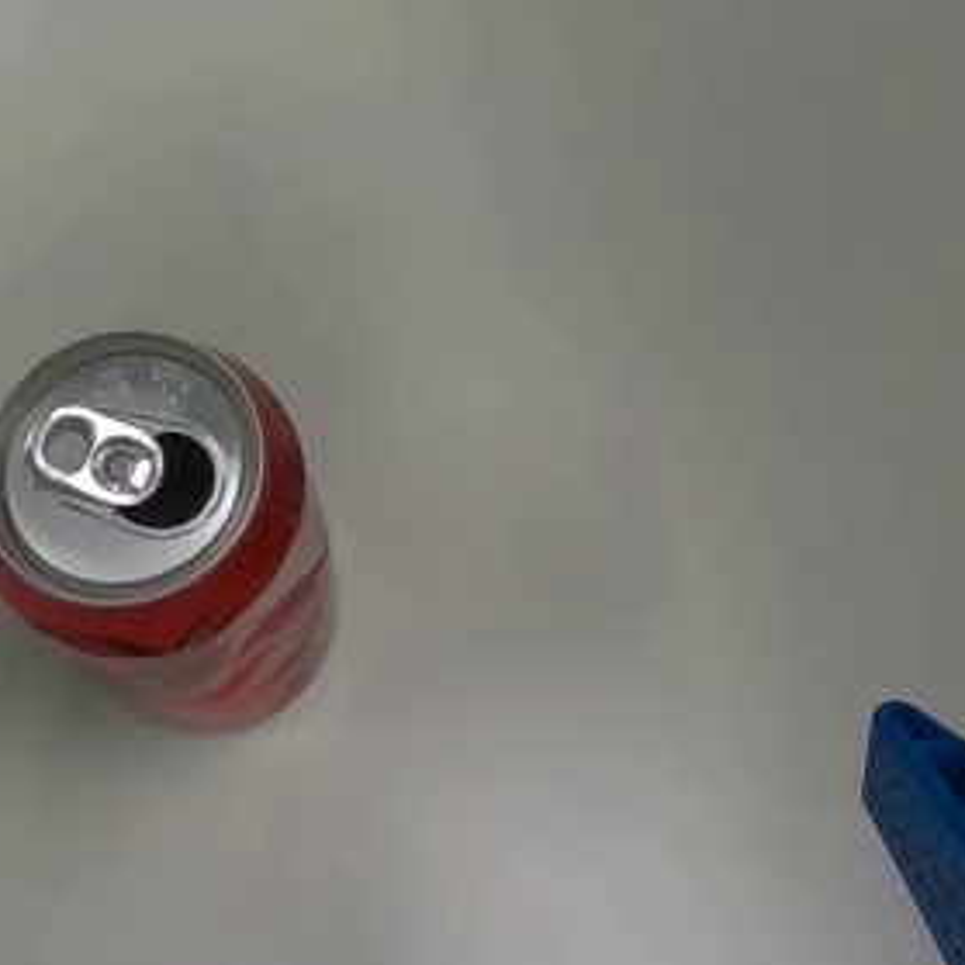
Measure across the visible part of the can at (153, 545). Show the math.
Physical size ≈ 6.2 cm
Opposite edges: (73, 649), (272, 392)
Size in pixels = √((272 − 73)² + (649 − 392)²) = 325 px
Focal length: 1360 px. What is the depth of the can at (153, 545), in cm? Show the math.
Depth = focal length × physical size ÷ size in pixels = 1360 × 6.2 ÷ 325 = 25.9 cm
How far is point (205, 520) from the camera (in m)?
0.255
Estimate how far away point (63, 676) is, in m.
0.366
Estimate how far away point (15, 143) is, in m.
0.436
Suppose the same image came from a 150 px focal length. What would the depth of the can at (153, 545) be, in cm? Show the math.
Depth = focal length × physical size ÷ size in pixels = 150 × 6.2 ÷ 325 = 2.9 cm
